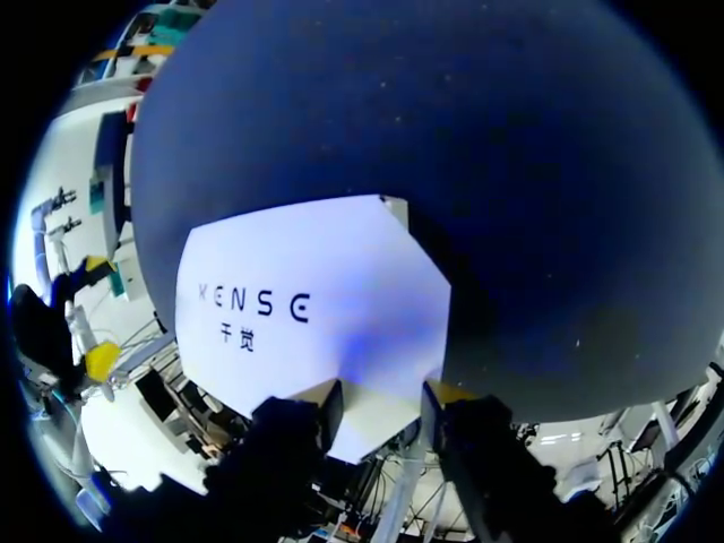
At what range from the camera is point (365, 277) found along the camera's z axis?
114 millimetres

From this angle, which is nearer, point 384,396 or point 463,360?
point 384,396

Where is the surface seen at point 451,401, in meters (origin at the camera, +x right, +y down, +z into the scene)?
(0.029, 0.044, 0.084)

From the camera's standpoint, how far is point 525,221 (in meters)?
0.118

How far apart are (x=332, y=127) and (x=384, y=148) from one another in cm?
4.4

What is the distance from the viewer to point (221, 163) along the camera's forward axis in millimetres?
180

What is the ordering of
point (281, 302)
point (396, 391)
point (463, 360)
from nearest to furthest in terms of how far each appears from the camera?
point (396, 391)
point (281, 302)
point (463, 360)

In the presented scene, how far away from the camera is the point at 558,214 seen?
108mm

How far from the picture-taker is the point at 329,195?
0.156 m

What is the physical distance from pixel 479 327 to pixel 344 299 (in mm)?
97

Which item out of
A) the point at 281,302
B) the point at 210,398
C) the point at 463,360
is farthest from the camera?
the point at 210,398

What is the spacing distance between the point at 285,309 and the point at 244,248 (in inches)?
2.34

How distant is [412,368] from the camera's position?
10.6 centimetres

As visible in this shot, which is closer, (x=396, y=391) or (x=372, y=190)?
(x=396, y=391)

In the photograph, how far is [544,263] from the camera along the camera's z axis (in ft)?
0.399

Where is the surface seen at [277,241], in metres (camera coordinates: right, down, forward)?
(-0.062, -0.030, 0.134)

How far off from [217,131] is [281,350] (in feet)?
0.785

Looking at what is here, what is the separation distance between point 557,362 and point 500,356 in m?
0.051

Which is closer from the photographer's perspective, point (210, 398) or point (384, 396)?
point (384, 396)

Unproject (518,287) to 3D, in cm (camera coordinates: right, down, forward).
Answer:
(9.1, -0.1, 13.4)

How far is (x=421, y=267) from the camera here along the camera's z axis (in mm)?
109

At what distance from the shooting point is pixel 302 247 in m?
0.127

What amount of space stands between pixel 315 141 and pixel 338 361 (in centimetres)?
14.9
